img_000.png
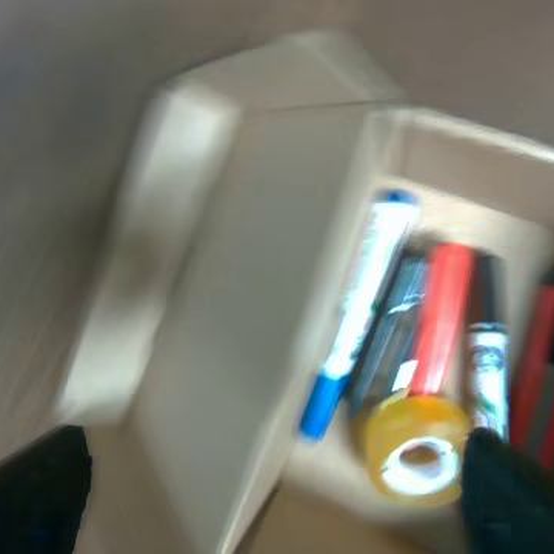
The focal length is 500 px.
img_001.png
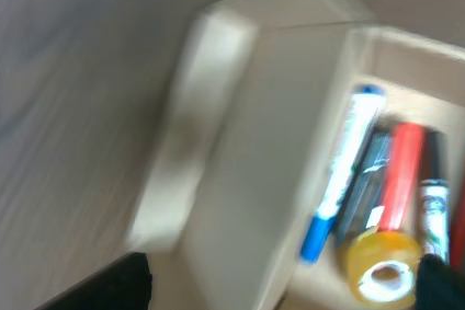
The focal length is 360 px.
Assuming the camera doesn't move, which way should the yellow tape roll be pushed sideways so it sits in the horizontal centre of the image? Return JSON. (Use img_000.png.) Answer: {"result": "left"}
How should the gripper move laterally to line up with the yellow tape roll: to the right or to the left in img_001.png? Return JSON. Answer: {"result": "right"}
